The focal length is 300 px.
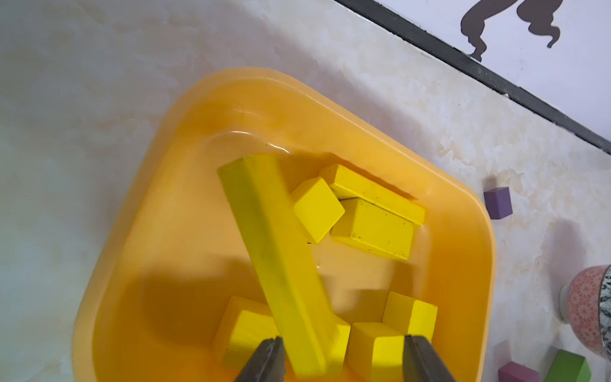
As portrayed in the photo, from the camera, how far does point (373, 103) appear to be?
0.265 metres

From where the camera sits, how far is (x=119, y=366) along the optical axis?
0.132 metres

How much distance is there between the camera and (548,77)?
396mm

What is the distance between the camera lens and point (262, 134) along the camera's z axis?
207mm

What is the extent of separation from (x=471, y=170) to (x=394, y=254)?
0.565 ft

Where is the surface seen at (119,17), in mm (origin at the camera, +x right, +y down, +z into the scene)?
(-106, -94, 186)

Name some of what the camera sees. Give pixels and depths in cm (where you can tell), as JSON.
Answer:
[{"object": "orange tub", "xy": [118, 263], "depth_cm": 12.4}, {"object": "long yellow block", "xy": [271, 246]}]

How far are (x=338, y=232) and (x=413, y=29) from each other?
0.782 feet

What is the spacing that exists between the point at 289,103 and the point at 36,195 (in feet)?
0.440

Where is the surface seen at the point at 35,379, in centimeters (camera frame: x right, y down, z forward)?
(-12.9, 8.5, 16.2)

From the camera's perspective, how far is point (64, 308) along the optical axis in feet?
0.551

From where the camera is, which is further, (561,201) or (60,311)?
(561,201)

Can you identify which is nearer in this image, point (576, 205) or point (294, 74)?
point (294, 74)

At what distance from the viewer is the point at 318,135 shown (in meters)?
0.196

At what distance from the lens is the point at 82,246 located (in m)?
0.173

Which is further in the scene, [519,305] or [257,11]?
[519,305]

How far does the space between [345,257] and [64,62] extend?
20.7cm

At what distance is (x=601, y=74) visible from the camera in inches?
15.00
